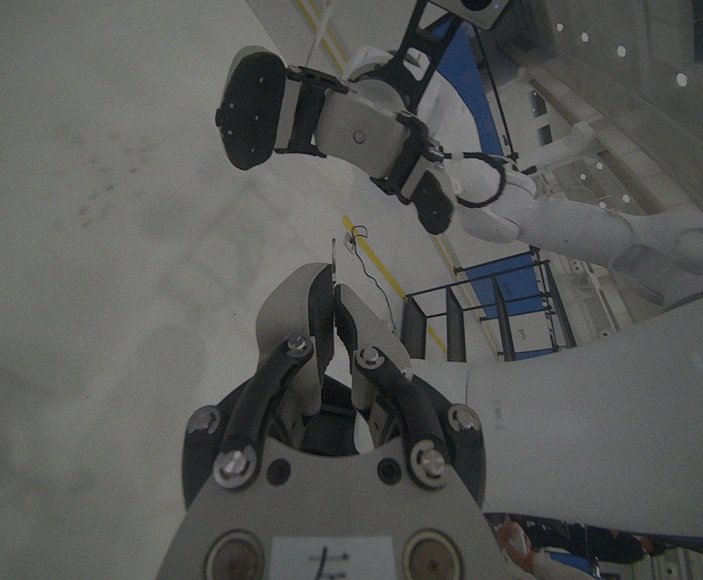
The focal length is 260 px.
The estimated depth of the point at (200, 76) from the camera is 30 cm.
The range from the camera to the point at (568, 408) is 30 cm.
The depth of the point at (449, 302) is 180 cm.
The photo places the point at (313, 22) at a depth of 200 cm.
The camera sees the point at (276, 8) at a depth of 167 cm.
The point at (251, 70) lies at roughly 12 cm from the camera.
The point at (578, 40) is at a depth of 389 cm.
